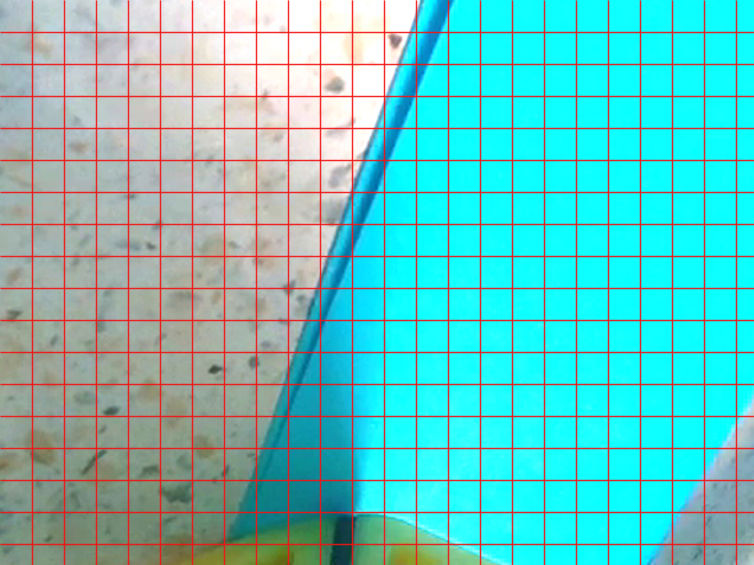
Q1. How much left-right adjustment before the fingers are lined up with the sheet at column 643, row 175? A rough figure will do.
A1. Right by 4 cm.

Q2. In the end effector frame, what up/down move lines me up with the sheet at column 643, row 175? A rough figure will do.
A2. Up by 4 cm.

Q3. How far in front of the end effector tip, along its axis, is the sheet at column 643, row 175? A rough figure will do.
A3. 2 cm.

